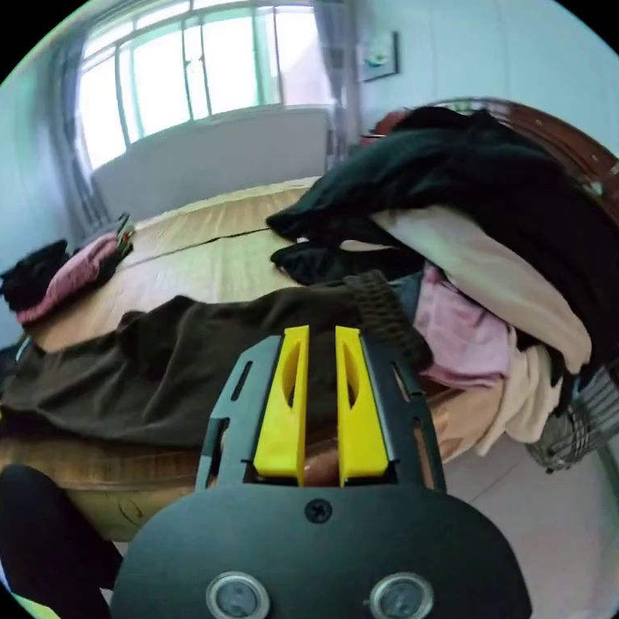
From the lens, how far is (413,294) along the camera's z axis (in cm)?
38.5

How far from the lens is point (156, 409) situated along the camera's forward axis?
277 mm

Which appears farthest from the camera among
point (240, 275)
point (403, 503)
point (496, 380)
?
point (240, 275)

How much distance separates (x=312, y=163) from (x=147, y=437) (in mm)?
2329

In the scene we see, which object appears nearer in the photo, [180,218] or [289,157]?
[180,218]

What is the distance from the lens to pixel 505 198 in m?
0.266

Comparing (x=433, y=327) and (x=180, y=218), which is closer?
(x=433, y=327)

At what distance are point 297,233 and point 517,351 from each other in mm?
620

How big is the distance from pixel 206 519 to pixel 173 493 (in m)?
0.284

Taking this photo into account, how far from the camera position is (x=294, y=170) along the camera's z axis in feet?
6.417

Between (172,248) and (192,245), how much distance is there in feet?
0.315

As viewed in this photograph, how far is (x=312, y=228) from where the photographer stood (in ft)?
2.050

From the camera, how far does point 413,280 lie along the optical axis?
421mm

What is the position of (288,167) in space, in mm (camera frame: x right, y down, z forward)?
(-213, -1331, 1936)

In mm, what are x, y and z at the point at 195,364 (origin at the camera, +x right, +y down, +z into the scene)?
(-185, 84, 333)

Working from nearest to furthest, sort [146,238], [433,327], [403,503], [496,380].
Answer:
1. [403,503]
2. [496,380]
3. [433,327]
4. [146,238]

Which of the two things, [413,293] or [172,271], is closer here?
[413,293]

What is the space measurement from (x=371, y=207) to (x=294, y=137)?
1877 millimetres

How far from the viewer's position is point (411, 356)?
238mm

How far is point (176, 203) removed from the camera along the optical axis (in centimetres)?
187.1

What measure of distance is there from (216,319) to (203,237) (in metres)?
0.557

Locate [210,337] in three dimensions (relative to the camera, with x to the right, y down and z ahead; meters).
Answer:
(-0.173, 0.044, 0.372)

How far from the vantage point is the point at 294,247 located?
57.9cm
